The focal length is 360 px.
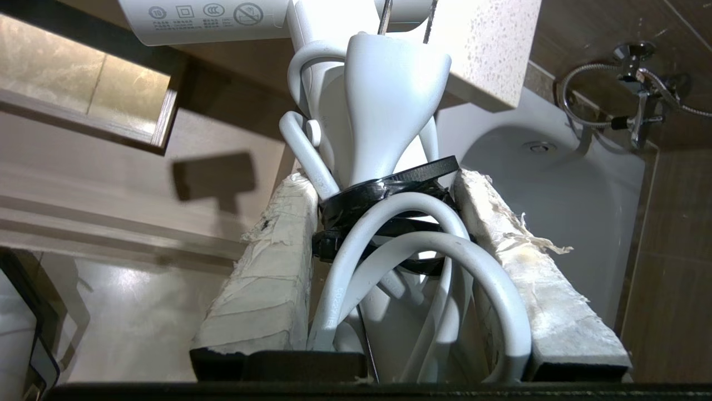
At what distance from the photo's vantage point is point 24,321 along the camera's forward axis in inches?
27.02

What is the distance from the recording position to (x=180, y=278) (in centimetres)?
99.2

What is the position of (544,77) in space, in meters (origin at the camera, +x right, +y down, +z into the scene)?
(0.391, -0.260, 0.748)

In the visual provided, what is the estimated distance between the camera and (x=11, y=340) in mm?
674

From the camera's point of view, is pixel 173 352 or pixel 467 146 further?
pixel 173 352

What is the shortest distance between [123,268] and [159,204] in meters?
0.334

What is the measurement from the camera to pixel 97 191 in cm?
68.0

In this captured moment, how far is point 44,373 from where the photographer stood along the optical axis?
30.47 inches

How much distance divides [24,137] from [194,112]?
0.287 meters

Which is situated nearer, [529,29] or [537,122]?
[529,29]

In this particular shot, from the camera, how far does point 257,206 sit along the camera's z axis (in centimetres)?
81.1

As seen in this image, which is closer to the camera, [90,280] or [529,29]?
[529,29]

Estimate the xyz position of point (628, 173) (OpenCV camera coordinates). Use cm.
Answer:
(70.4, -7.2, 92.7)

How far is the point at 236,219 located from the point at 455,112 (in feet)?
1.683

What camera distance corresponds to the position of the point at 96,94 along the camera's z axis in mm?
848

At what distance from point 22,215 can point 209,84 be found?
40.7 centimetres

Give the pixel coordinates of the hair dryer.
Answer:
[389,106]

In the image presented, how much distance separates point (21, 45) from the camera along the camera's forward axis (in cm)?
80.1
